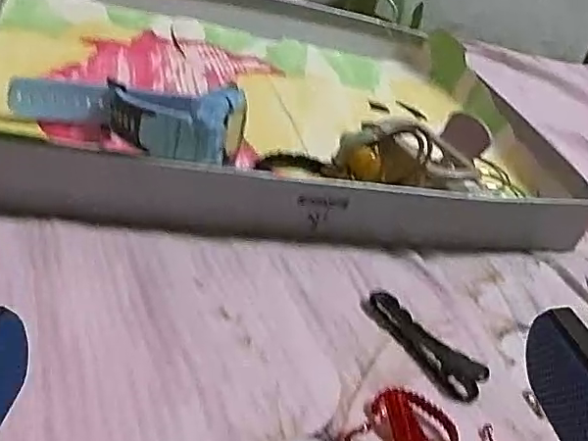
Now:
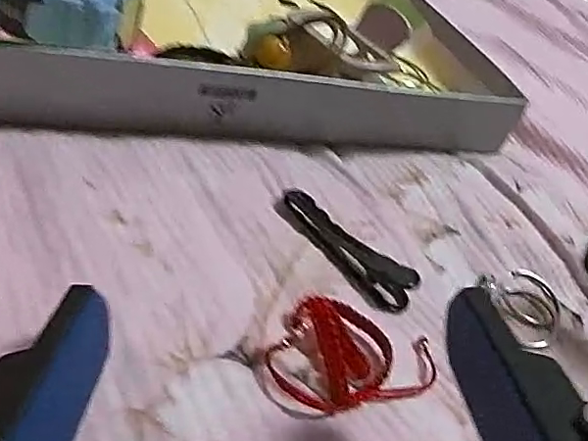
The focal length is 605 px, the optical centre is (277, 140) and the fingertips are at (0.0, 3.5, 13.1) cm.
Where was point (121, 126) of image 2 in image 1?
[225, 230]
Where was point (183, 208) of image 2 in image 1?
[280, 306]
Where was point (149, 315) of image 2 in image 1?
[248, 400]
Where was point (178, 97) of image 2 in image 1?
[278, 206]
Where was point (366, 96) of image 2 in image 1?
[448, 204]
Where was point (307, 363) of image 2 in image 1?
out of view
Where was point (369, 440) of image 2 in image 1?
out of view
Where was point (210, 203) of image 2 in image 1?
[304, 302]
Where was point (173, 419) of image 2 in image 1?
out of view
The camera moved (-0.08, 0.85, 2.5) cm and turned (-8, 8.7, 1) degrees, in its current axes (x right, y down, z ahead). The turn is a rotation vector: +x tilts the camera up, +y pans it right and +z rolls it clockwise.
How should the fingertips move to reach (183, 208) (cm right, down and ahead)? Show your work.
Match in image 1: (280, 306)
Lens distortion: too large to triangulate
Depth ≈ 18.7 cm
Right of the camera = (x - centre x) × depth / focal length = (183 - 277) × 18.7 / 605 = -2.9 cm
Down from the camera = (y - centre y) × depth / focal length = (208 - 140) × 18.7 / 605 = 2.1 cm
From the fingertips = (right, down, depth) - fingertips = (-2.9, 2.1, 18.7) - (0.0, 3.5, 13.1) = (-2.9, -1.4, 5.6) cm
If I closed now, would that point be between the fingertips? no
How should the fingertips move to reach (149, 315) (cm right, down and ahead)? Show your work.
Match in image 1: (248, 400)
Lens distortion: too large to triangulate
Depth ≈ 13.8 cm
Right of the camera ≈ -3.1 cm
Down from the camera ≈ 4.2 cm
From the fingertips = (right, down, depth) - fingertips = (-3.1, 4.2, 13.8) - (0.0, 3.5, 13.1) = (-3.1, 0.7, 0.7) cm
If I closed now, would that point be between the fingertips? maybe
